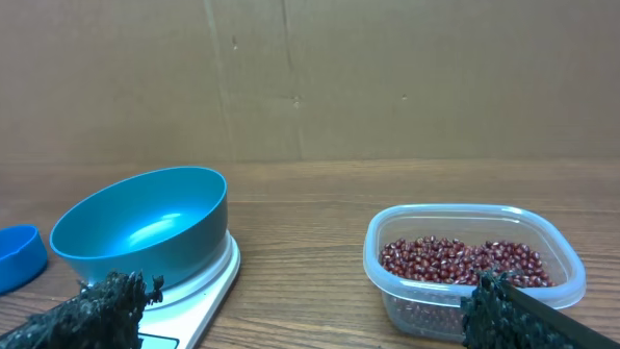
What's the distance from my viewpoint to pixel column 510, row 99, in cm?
53.2 cm.
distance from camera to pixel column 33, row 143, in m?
0.795 m.
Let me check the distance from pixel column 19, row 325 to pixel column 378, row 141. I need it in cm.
54.3 cm.
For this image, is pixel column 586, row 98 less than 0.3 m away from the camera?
No.
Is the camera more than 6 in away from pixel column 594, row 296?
Yes.
